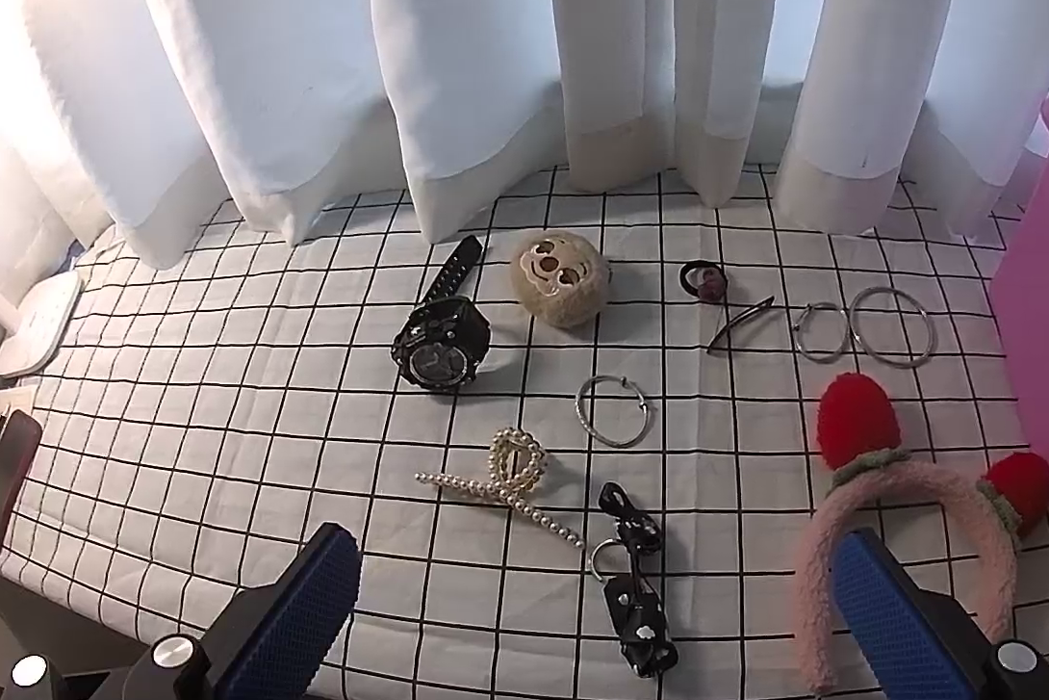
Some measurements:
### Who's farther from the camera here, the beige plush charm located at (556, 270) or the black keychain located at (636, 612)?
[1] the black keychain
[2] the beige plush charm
2

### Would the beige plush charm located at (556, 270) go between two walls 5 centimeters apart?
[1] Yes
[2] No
2

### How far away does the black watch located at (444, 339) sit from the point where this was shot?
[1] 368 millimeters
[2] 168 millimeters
1

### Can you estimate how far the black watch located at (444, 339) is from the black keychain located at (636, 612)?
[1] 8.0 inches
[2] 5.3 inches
1

